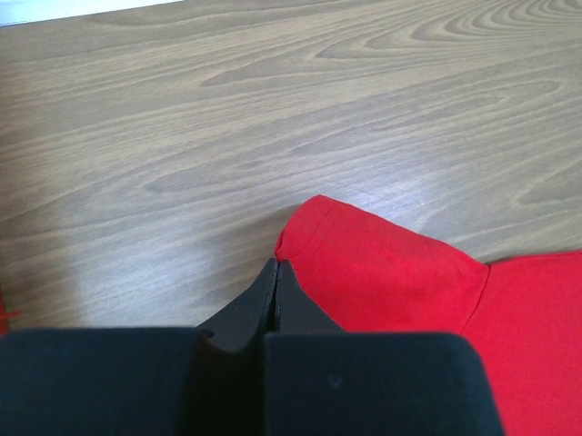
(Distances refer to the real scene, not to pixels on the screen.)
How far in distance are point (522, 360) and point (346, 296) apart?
170 mm

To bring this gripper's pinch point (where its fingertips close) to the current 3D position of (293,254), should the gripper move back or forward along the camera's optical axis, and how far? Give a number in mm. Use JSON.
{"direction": "forward", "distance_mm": 123}

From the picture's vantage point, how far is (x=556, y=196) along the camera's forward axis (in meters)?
0.33

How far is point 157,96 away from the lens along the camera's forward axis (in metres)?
0.27

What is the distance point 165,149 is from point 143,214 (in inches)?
2.07

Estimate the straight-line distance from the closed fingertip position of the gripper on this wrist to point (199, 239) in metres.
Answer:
0.14

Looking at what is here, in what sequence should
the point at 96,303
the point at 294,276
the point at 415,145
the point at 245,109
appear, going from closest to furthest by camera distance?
the point at 294,276 < the point at 96,303 < the point at 245,109 < the point at 415,145

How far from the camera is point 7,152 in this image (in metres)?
0.25

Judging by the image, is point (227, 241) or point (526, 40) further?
point (526, 40)

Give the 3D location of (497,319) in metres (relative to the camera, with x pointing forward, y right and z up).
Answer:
(0.301, 0.175, -0.083)

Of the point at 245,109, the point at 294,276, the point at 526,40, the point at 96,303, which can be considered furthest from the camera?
the point at 526,40

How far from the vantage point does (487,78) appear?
326 millimetres

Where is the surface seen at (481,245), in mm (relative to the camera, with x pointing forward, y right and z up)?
(311, 166, -21)

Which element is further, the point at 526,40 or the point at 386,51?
the point at 526,40

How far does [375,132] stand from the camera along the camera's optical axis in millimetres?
302

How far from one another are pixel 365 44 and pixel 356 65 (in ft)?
0.07

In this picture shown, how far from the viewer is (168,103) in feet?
0.90

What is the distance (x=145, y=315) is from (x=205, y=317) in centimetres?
4.2

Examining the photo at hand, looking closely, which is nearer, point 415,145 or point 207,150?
point 207,150

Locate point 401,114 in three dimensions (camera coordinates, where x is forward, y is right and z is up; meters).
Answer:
(0.307, 0.094, 0.093)

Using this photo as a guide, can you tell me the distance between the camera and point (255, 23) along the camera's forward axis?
11.43 inches

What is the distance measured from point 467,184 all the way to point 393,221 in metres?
0.08

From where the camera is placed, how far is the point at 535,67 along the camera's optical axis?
0.34 meters

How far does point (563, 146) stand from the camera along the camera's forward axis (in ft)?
1.10

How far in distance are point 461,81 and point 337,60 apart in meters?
0.12

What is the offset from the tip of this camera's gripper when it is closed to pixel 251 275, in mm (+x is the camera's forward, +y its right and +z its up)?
(125, -26, -22)

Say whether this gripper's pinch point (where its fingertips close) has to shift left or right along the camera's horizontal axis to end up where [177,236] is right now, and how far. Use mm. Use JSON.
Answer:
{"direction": "left", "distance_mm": 80}
